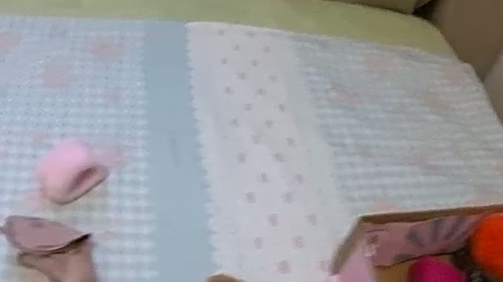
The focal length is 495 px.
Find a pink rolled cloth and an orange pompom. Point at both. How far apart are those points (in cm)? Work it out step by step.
Pink rolled cloth: pixel (71, 169), depth: about 57.0 cm
Orange pompom: pixel (501, 246), depth: about 51.6 cm
Difference across the image: about 51.9 cm
Depth difference = 57.0 - 51.6 = 5.4 cm
Total distance = sqrt(difference across the image^2 + depth difference^2) = sqrt(51.9^2 + 5.4^2) = 52.2 cm
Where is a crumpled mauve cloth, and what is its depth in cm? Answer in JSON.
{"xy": [52, 250], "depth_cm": 50.9}
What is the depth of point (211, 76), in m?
0.739
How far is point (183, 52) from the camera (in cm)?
76.5
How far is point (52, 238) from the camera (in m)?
0.518
